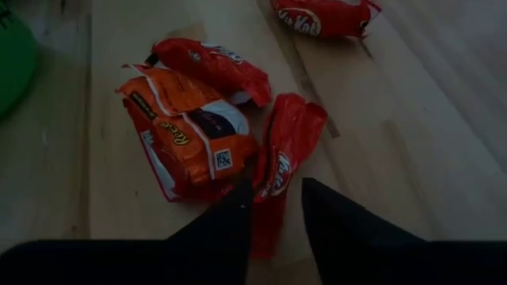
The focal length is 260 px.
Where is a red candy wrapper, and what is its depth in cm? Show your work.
Location: (325, 19)
Edge pixels: (281, 19), (372, 19)
Apparent size = 372 - 281 = 91 px
Real size ≈ 5.3 cm
Distance = focal length × real size / apparent size = 260 × 5.3 / 91 = 15.1 cm
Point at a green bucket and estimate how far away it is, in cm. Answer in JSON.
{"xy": [18, 43], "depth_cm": 17.9}
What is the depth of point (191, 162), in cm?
11.2
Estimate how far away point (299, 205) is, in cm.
12.4
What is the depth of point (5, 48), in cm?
16.9
